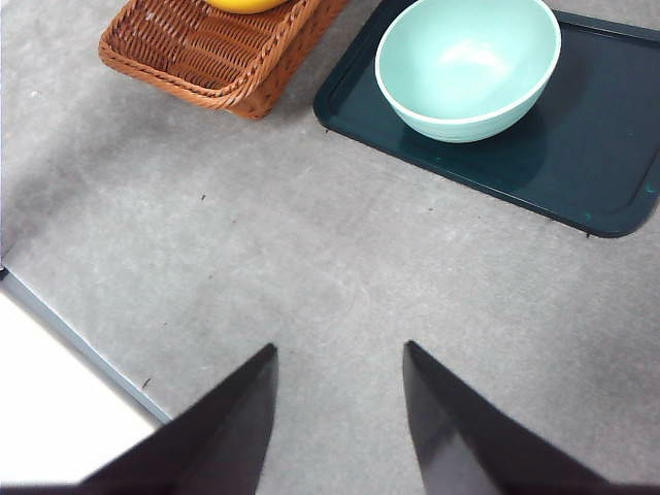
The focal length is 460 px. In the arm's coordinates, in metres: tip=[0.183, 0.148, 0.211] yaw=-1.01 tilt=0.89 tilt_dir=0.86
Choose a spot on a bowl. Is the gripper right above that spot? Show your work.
Bowl: pixel (468, 63)
Where the gripper would land: (440, 429)
Offset right in the image ≈ 0.048 m
Offset up in the image ≈ 0.266 m
Image right, in the arm's axes = (cos(yaw), sin(yaw)) = (cos(-1.01), sin(-1.01)) = (0.532, -0.847)
Image up, in the arm's axes = (-sin(yaw), cos(yaw)) = (0.847, 0.532)
Move = offset right * image right + offset up * image up = 0.048 * (0.532, -0.847) + 0.266 * (0.847, 0.532) = (0.251, 0.101) m
New position = tip + move = (0.183, 0.148) + (0.251, 0.101) = (0.434, 0.249) m
Length of the move = sqrt(0.251^2 + 0.101^2) = 0.271 m
Lined up (within 0.02 m)? 0.271 >= 0.02, so no
